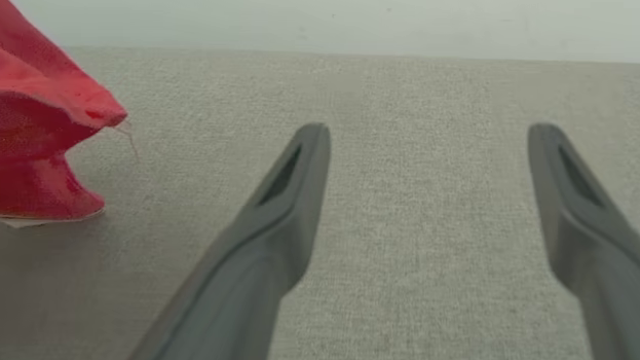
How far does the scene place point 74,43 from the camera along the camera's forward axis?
67.1 centimetres

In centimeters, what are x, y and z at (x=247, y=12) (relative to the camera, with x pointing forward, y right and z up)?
(60.5, -8.7, 20.0)

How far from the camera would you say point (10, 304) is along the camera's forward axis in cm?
26.8

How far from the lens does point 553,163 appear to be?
0.087 metres

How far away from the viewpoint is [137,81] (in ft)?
1.389

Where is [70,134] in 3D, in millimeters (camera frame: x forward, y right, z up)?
(212, -94, 19)

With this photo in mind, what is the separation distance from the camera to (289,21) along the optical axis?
23.75 inches

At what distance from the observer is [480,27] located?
1.852 feet

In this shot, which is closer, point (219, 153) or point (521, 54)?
point (219, 153)

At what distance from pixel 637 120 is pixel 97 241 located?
0.360m

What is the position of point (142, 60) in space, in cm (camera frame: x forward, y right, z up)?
(46.2, -15.3, 10.6)

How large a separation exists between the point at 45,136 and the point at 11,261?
0.107 metres

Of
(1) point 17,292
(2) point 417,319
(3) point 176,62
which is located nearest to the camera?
(2) point 417,319

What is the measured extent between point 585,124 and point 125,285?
303mm

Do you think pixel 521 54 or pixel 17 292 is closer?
pixel 17 292

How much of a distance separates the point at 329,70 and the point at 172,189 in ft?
0.571

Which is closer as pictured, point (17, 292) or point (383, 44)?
point (17, 292)

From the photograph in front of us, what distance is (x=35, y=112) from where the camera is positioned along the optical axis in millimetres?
198

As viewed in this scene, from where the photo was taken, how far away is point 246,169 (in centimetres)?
32.4

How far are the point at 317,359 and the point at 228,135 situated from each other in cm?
17.3

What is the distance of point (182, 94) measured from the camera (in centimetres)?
40.1

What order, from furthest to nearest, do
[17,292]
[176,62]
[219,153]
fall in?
[176,62]
[219,153]
[17,292]

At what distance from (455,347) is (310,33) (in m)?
0.464
